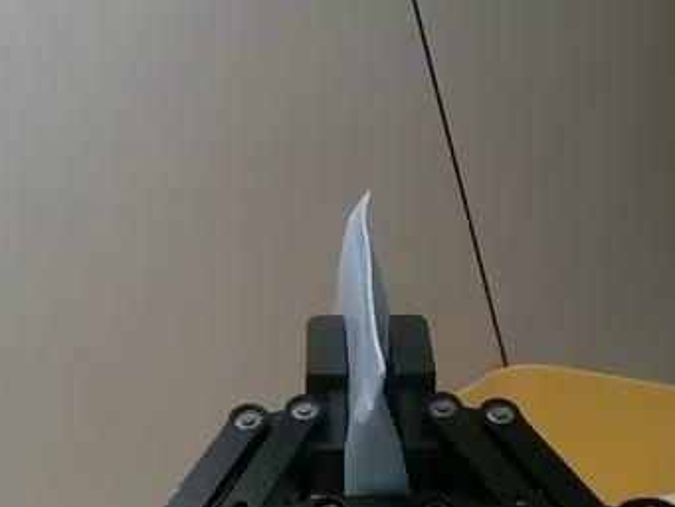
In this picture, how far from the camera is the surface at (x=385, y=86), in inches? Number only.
21.8
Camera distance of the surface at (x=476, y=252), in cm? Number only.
61.2
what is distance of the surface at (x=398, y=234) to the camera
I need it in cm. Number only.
56.7
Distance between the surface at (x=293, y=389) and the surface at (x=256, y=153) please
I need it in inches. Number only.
6.2
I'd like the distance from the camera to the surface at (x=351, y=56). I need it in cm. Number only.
53.6
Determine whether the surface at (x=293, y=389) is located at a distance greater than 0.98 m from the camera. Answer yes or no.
no
